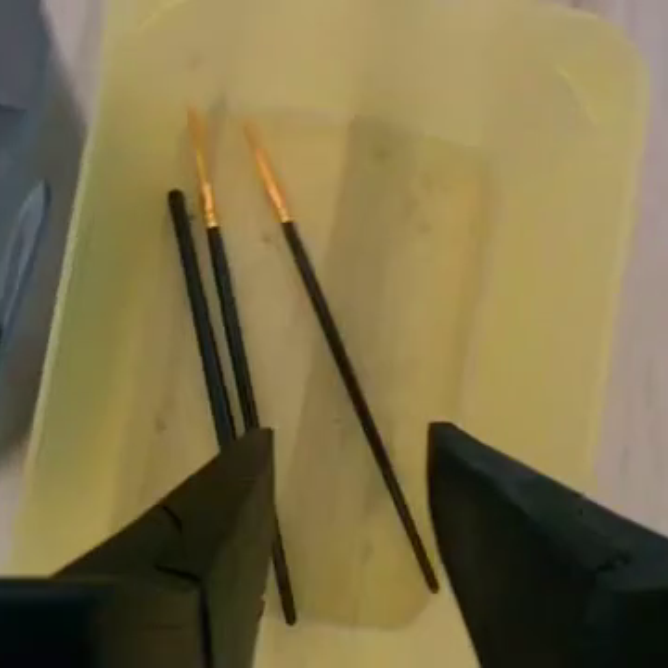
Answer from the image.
How far does the hand have to reach forward to get level with the yellow tray at (509, 223)? (Unit: metres) Leave out the unit. Answer: 0.114
On which side, left or right, of the fingers is the yellow tray at (509, 223)? Answer: right
